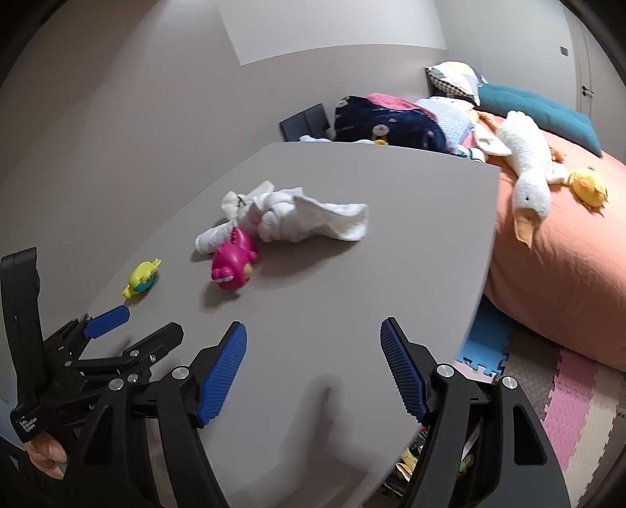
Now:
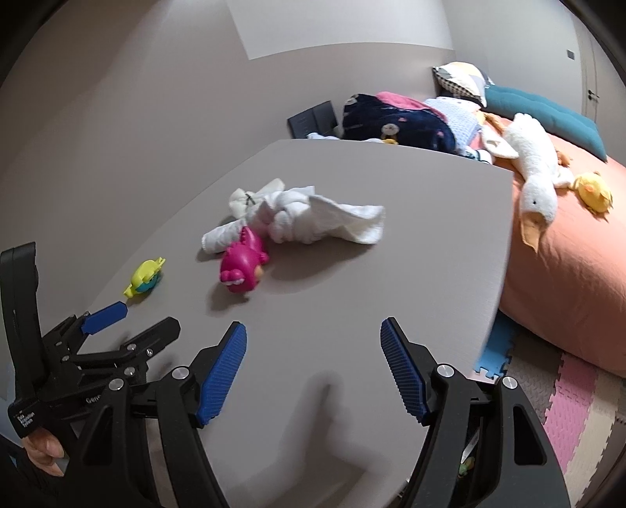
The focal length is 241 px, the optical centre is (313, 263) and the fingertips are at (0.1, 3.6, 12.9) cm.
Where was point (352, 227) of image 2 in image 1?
[335, 224]
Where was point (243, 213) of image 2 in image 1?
[234, 214]
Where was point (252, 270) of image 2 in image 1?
[241, 268]
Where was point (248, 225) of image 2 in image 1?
[238, 225]
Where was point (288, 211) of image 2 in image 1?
[275, 211]
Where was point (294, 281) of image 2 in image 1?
[282, 278]
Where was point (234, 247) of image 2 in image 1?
[225, 246]
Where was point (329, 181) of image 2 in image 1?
[318, 182]
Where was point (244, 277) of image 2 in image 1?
[233, 274]
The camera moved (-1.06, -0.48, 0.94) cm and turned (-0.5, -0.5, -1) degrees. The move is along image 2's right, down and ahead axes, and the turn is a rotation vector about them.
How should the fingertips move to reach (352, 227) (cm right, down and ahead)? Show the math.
Match in image 1: (335, 224)
Lens distortion: small
Corrected for the turn = (335, 224) rotated by (0.5, 0.5, 1) degrees = (338, 222)
Shift in x = 338 - 352 = -14 px
Pixels from centre = 338 - 313 = 25 px
Depth = (focal length · move right - pixels from centre · move ahead) / shift = (241 · (-1.06) - 25 · 0.94) / (-14) = (-255.46 - 23.5) / (-14) = -278.96 / (-14) = 19.9 cm
Right of the camera = (x - centre x) · depth / focal length = (352 - 313) · 19.9 / 241 = 3.2 cm
Down from the camera = (y - centre y) · depth / focal length = (227 - 263) · 19.9 / 241 = -3.0 cm
Offset = (right, down, depth) - fingertips = (3.2, -3.0, 19.9) - (0.1, 3.6, 12.9) = (3.1, -6.6, 7.0) cm
Is that point where the fingertips would close? no
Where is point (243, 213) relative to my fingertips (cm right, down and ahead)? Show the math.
Match in image 1: (234, 214)
Lens distortion: small
Corrected for the turn = (234, 214) rotated by (0.5, 0.5, 1) degrees = (237, 211)
Shift in x = 237 - 243 = -6 px, too small to triangulate
Depth by eye ≈ 28.7 cm
Right of the camera ≈ -8.9 cm
Down from the camera ≈ -6.3 cm
Offset = (right, down, depth) - fingertips = (-8.9, -6.3, 28.7) - (0.1, 3.6, 12.9) = (-9.0, -9.9, 15.8) cm
Is that point where the fingertips would close? no
